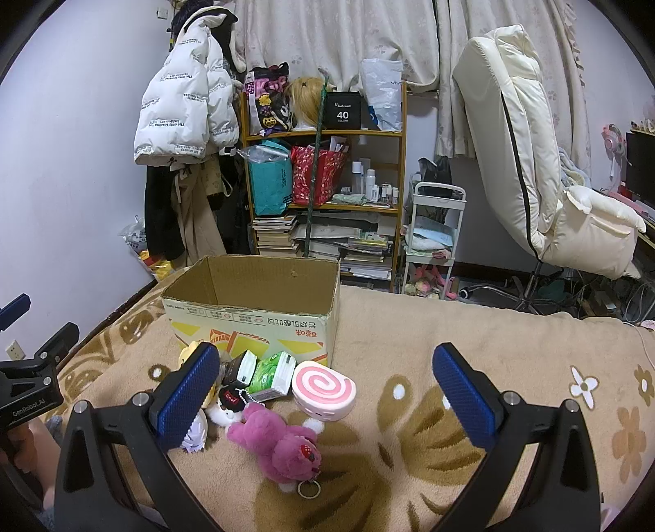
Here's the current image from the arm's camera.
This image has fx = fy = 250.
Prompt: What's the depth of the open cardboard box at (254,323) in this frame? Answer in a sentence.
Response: The camera is 293 millimetres from the open cardboard box at (254,323).

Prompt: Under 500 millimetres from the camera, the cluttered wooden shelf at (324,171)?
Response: No

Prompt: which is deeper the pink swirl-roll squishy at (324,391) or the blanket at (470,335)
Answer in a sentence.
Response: The blanket sits farther back.

